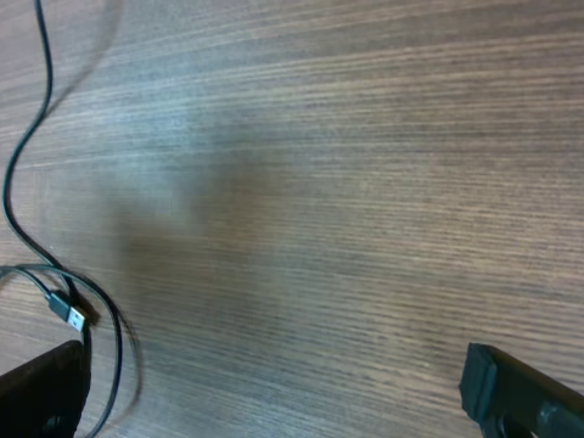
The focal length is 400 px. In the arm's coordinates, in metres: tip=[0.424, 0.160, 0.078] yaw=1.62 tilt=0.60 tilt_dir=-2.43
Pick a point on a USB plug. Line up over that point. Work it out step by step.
USB plug: at (68, 312)
Where the gripper would land: (360, 302)
Gap right in the picture: about -0.183 m
Gap up in the picture: about -0.019 m
Picture right, in the arm's axes = (cos(yaw), sin(yaw)) = (cos(1.62), sin(1.62)) = (-0.049, 0.999)
Picture up, in the arm's axes = (-sin(yaw), cos(yaw)) = (-0.999, -0.049)
Move = gap right * picture right + gap up * picture up = -0.183 * (-0.049, 0.999) + (-0.019) * (-0.999, -0.049) = (0.028, -0.182) m
Goal = tip + move = (0.424, 0.160) + (0.028, -0.182) = (0.452, -0.022) m
Length of the move = sqrt(0.028^2 + (-0.182)^2) = 0.184 m
Lined up to begin with (within 0.02 m)? 0.184 >= 0.02, so no
